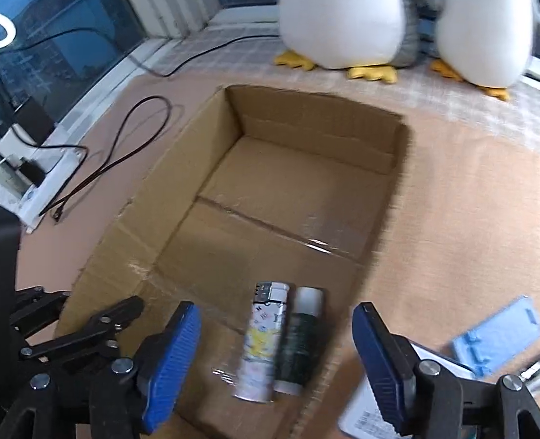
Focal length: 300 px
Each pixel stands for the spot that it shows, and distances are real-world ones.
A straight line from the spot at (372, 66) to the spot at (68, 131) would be 46.0 cm long.
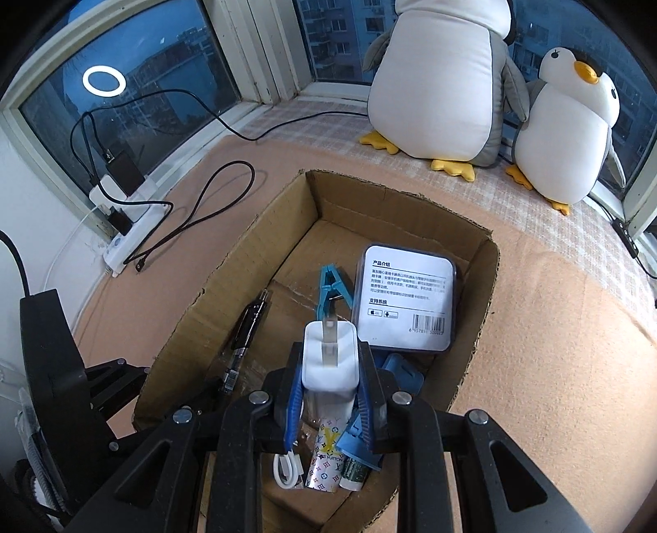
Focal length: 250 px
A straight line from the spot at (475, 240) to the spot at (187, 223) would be 33.3 cm long.
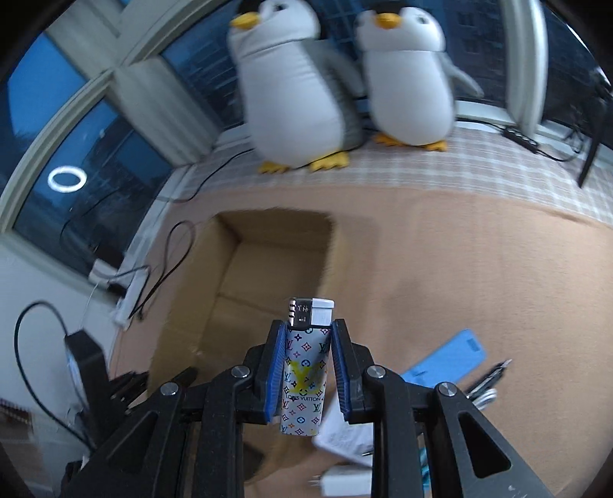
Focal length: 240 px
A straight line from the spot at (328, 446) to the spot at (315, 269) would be 18.0 cm long.
